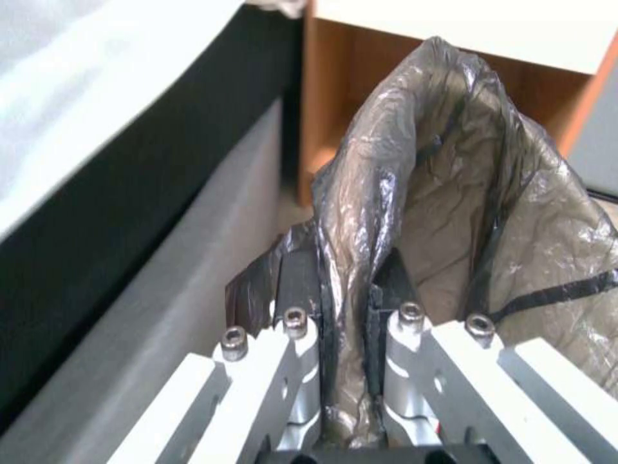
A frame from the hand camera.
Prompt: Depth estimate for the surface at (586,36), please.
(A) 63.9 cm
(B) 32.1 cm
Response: B

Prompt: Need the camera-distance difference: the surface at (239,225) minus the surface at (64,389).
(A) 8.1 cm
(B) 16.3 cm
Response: B

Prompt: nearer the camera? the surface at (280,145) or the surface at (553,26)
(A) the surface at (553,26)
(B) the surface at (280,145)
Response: A

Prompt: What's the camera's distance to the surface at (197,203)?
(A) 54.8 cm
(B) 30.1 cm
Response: B

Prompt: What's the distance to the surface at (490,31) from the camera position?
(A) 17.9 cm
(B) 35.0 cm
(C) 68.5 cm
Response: B

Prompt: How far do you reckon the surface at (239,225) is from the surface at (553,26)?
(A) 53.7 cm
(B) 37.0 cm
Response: B

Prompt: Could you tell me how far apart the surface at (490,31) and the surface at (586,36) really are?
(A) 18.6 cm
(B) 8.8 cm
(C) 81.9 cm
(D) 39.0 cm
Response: B

